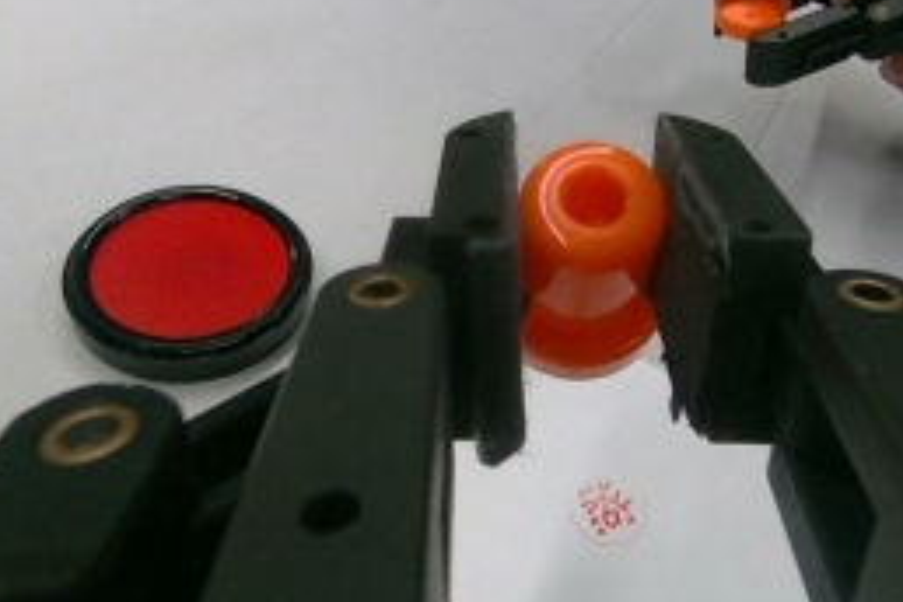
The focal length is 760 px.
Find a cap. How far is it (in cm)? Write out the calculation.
Location: (754, 5)
Edge pixels: (715, 10), (789, 10)
Size in the image = 789 - 715 = 74 px
True size ≈ 2.7 cm
Distance = focal length × true size / size in the image = 760 × 2.7 / 74 = 27.7 cm
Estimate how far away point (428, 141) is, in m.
0.31
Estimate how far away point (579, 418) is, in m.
0.23
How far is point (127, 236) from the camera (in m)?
0.23
